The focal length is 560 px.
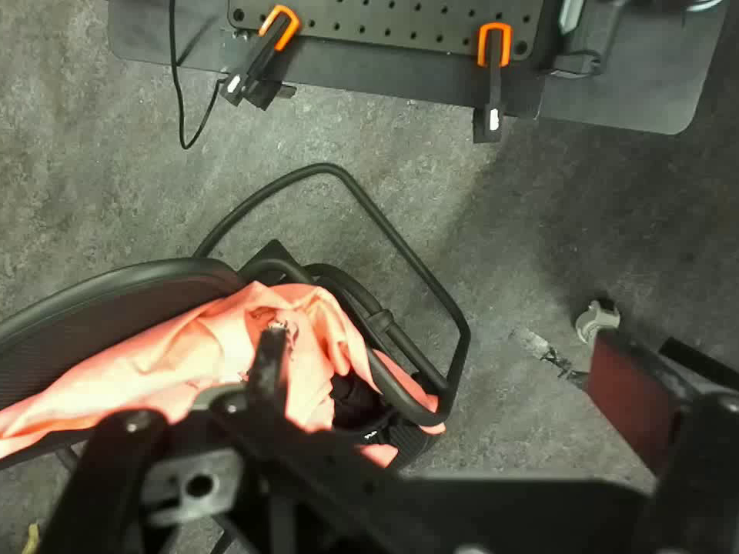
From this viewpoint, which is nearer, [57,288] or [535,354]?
[535,354]

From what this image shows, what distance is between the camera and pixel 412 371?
1126mm

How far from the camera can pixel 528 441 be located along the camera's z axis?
1540 mm

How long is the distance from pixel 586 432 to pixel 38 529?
1826 mm

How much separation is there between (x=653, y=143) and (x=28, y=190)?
1.677 m

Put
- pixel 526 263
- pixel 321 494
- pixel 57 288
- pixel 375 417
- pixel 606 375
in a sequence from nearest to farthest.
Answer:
pixel 321 494 → pixel 606 375 → pixel 375 417 → pixel 526 263 → pixel 57 288

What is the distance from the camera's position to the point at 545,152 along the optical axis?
1.375m

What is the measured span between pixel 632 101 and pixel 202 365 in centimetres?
53.4

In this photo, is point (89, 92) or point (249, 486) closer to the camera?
point (249, 486)

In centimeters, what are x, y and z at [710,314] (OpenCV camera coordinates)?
(81.0, 9.0, 142.1)

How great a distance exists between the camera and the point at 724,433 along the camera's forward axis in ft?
0.351

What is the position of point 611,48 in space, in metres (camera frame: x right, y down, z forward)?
(0.224, -0.213, 0.547)

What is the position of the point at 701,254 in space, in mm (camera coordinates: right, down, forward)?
(775, -53, 1392)

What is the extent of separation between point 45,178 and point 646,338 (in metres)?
1.688

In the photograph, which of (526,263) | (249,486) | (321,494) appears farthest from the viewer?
(526,263)

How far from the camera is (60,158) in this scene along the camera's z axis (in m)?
1.565

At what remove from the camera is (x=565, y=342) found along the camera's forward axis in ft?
4.823

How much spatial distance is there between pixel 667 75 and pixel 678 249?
962 millimetres

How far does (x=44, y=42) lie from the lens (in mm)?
1486

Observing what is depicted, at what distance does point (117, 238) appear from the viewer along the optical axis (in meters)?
1.597

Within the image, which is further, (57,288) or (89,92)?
(57,288)

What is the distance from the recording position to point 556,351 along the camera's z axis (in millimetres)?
1477
